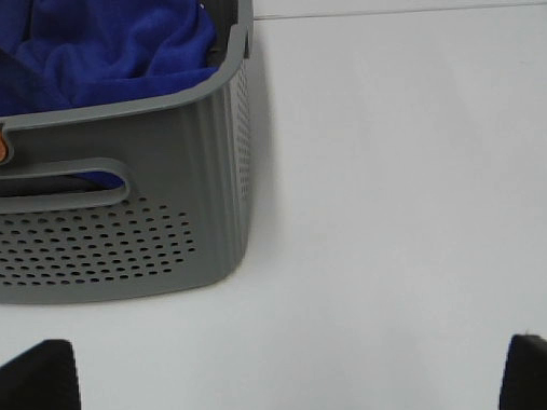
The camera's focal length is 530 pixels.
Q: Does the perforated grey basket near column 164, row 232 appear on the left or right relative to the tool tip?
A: left
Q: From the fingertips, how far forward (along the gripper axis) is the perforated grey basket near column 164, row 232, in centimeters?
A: 23.2
